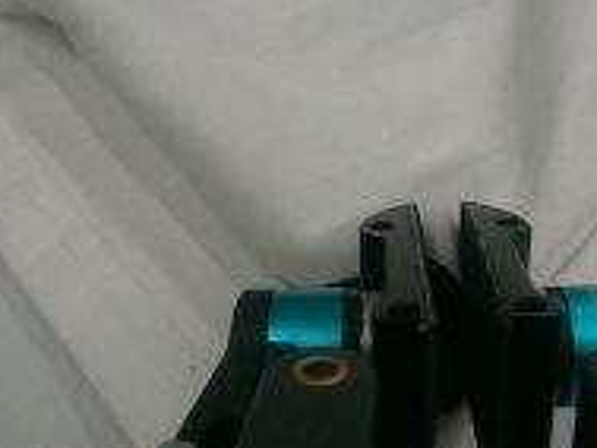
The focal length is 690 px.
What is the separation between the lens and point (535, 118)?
0.480 feet

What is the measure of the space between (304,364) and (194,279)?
66 millimetres

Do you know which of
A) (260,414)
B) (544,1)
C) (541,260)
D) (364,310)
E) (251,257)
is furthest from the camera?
(544,1)

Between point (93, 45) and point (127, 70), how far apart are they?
0.01 meters

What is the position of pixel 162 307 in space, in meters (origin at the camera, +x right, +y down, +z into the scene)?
(-0.026, 0.017, 0.138)

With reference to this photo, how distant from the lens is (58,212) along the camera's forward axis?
0.518ft

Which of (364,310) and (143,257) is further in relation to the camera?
(143,257)

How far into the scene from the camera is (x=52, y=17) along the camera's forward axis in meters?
0.19

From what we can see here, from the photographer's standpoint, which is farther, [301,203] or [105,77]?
[105,77]

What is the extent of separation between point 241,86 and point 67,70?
5.3 centimetres

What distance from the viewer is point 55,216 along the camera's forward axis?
15.7 centimetres

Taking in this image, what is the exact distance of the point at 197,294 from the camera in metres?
0.13

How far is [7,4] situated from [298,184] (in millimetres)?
115

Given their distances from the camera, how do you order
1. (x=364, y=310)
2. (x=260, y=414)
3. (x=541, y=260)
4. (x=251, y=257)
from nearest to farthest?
(x=260, y=414) < (x=364, y=310) < (x=541, y=260) < (x=251, y=257)

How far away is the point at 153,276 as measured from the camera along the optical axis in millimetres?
143

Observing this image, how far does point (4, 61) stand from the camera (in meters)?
0.20

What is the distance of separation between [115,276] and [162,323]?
0.054 feet

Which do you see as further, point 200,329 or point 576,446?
point 200,329

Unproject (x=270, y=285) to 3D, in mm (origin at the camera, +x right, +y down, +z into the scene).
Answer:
(-5, 12, 130)

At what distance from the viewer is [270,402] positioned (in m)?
0.07

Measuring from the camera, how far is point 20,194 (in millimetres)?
163

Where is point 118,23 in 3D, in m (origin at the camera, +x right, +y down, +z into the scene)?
(-0.044, -0.050, 0.180)
